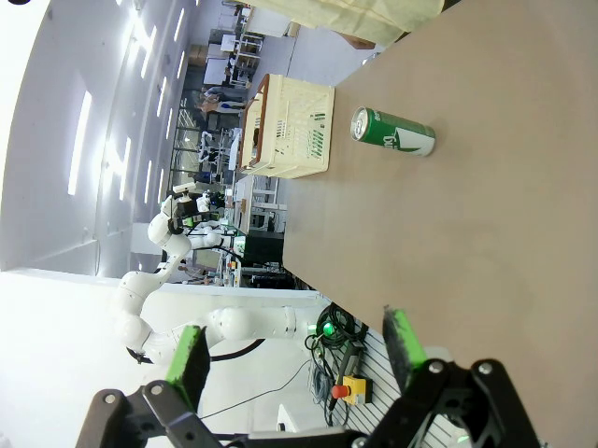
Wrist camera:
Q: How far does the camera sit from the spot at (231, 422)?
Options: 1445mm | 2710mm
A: 1445mm
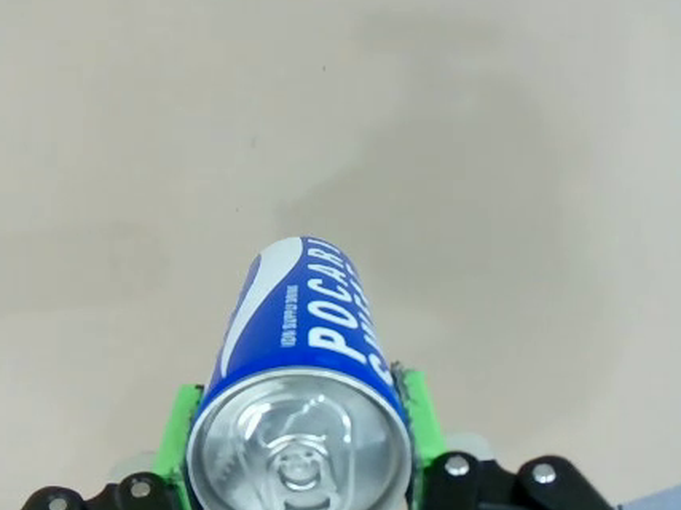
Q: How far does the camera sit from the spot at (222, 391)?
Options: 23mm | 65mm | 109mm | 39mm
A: 109mm
